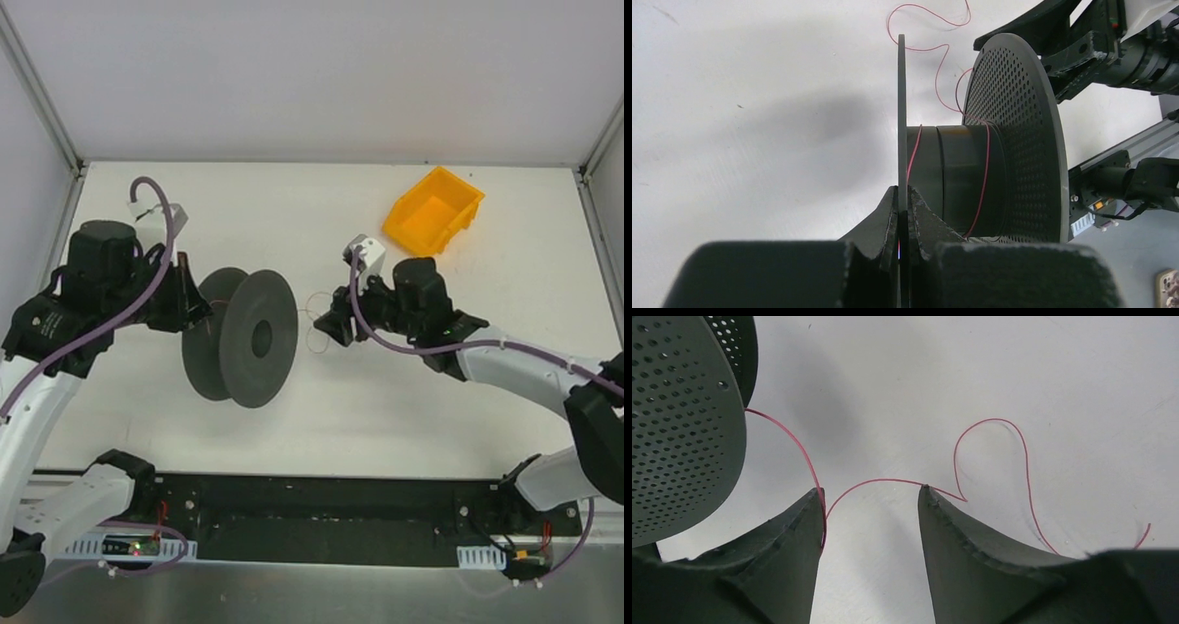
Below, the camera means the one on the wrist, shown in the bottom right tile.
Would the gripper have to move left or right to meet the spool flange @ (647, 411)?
left
